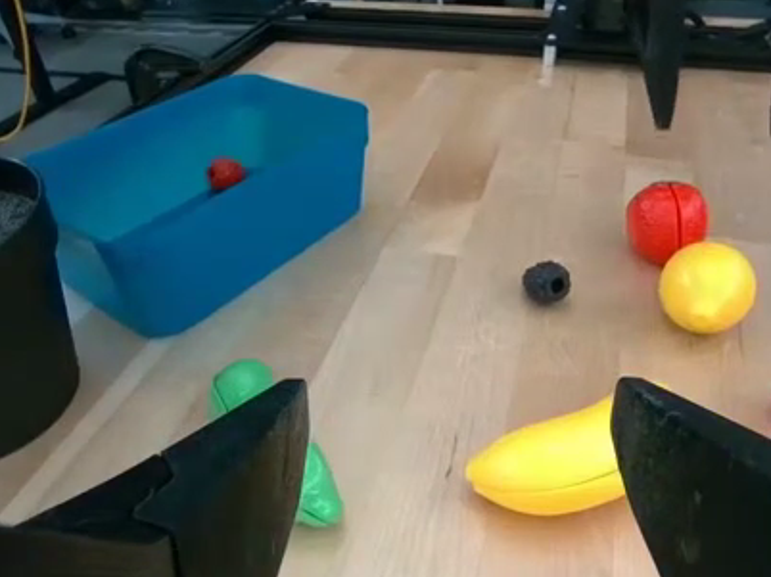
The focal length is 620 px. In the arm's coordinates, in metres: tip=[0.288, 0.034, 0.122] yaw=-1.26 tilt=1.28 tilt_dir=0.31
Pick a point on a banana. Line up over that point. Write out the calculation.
Banana: pixel (551, 468)
Going straight down, the gripper lands: below the image
Error right in the image ≈ 0.044 m
Error up in the image ≈ 0.067 m
Image right, in the arm's axes = (cos(yaw), sin(yaw)) = (cos(-1.26), sin(-1.26)) = (0.306, -0.952)
Image up, in the arm's axes = (-sin(yaw), cos(yaw)) = (0.952, 0.306)
Move = error right × image right + error up × image up = 0.044 × (0.306, -0.952) + 0.067 × (0.952, 0.306) = (0.077, -0.021) m
Goal = tip + move = (0.288, 0.034) + (0.077, -0.021) = (0.365, 0.013) m
Length of the move = √(0.077² + (-0.021)²) = 0.080 m
Already lined up (within 0.02 m)? 0.080 ≥ 0.02, so no
